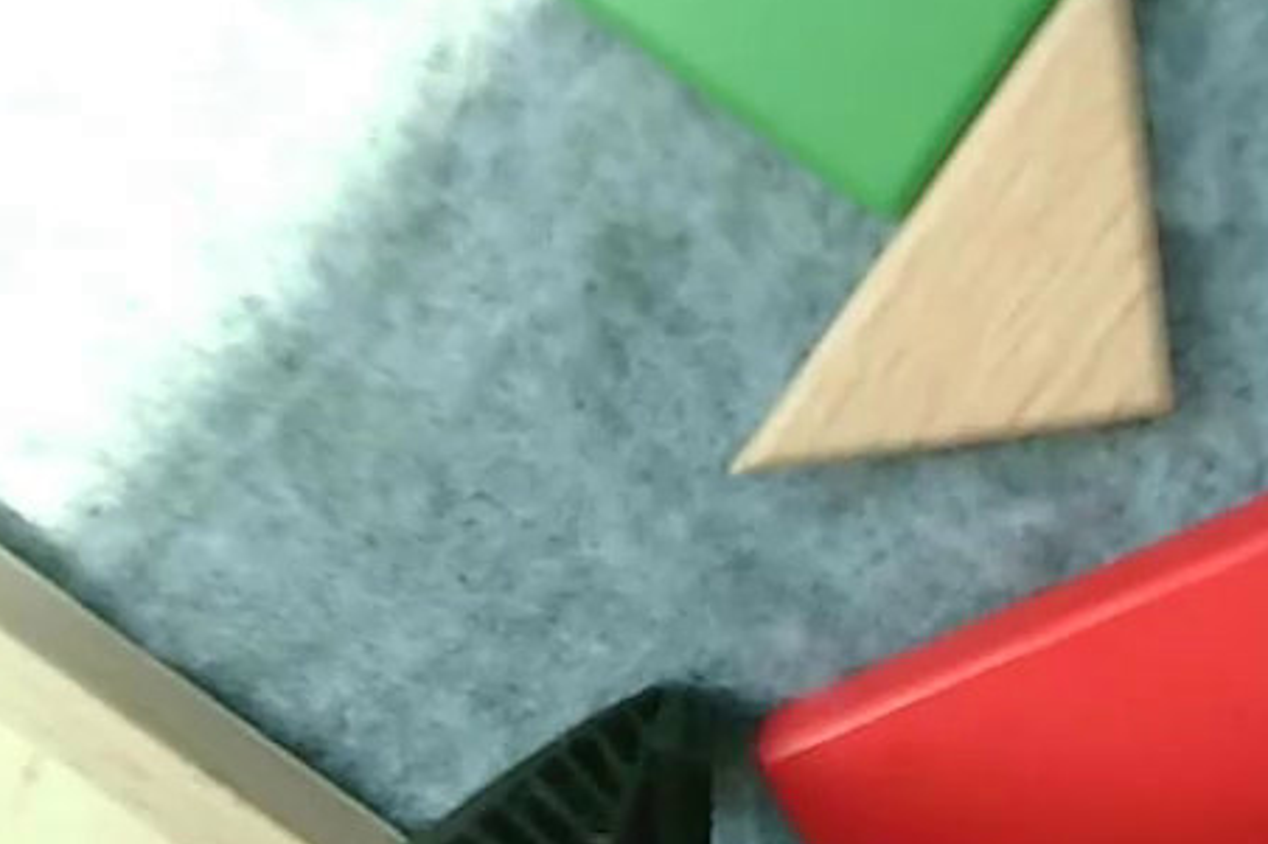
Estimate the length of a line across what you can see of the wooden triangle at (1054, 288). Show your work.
Real span ~ 2.3 cm
Edge pixels: (920, 194), (1170, 370)
Span in the image = sqrt((1170 - 920)**2 + (370 - 194)**2) = 306 px
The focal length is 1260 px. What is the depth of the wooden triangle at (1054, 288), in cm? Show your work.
Depth = focal length * real span / span in the image = 1260 * 2.3 / 306 = 9.5 cm
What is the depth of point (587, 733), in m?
0.108
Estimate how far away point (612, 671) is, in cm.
12.0
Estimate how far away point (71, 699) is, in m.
0.120
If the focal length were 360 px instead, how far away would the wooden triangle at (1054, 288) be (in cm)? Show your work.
Depth = focal length * real span / span in the image = 360 * 2.3 / 306 = 2.7 cm
